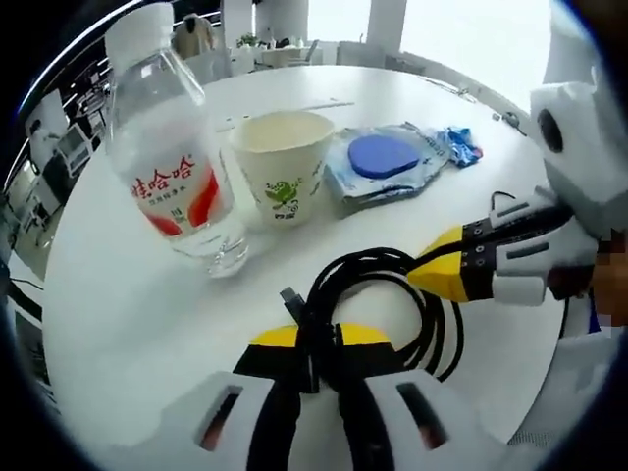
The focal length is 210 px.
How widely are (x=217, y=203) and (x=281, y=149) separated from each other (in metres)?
0.046

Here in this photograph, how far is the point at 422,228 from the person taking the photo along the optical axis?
187 millimetres

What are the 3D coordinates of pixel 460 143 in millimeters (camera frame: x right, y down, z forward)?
(266, -170, 296)

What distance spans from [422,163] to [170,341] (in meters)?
0.334

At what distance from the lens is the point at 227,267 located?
144 mm

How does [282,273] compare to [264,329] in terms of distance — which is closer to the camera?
[264,329]

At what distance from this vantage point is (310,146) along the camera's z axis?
4.63 inches

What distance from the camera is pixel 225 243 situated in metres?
0.119

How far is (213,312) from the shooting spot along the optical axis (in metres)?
0.131

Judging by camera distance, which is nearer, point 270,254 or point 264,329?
point 264,329

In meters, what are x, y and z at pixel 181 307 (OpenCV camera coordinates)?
(-0.109, 0.058, 0.128)

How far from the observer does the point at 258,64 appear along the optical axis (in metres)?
3.956

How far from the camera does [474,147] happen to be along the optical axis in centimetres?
30.1

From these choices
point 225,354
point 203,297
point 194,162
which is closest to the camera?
point 194,162

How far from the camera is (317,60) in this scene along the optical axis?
2.437 metres

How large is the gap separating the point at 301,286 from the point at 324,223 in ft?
0.203

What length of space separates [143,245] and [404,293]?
25.1 centimetres

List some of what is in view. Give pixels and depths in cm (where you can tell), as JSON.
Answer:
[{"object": "paper cup", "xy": [280, 156], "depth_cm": 11.3}, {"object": "clear water bottle", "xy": [173, 167]}, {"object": "coiled black cable", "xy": [393, 265]}, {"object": "small blue packet", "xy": [460, 144], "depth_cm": 29.4}, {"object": "white table", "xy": [118, 314]}]
